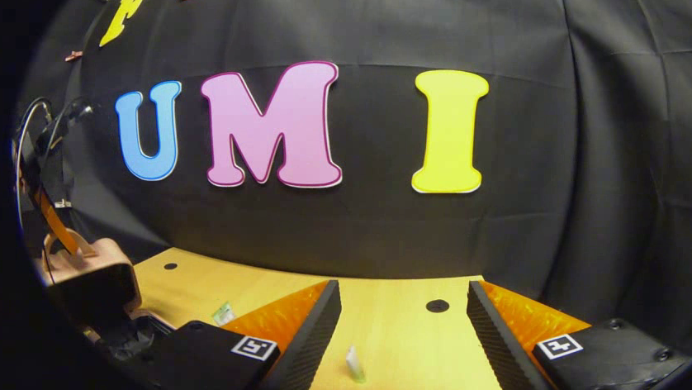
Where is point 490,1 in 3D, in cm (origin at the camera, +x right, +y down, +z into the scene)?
(33.2, -54.9, 41.3)

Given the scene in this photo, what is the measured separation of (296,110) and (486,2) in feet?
1.86

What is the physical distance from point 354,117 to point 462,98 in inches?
9.57

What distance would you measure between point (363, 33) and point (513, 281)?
86.0cm

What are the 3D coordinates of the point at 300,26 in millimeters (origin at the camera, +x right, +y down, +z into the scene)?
(-131, -433, 493)

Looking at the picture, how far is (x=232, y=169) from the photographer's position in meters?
0.62

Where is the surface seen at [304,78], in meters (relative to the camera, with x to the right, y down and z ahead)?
(-0.102, -0.281, 0.524)

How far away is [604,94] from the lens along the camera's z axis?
369 millimetres

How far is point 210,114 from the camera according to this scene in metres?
0.58

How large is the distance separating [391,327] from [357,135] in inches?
18.56

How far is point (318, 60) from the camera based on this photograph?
512mm

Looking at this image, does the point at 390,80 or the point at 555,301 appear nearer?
the point at 390,80

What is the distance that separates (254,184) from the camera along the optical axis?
24.59 inches

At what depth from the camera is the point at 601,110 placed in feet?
1.29

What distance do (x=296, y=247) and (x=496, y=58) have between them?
0.74 m

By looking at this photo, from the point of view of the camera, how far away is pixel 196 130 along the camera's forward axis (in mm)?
600

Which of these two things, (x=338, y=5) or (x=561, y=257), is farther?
(x=561, y=257)

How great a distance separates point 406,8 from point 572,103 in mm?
520

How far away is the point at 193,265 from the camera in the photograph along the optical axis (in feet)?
2.66

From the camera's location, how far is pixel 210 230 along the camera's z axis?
2.354 ft
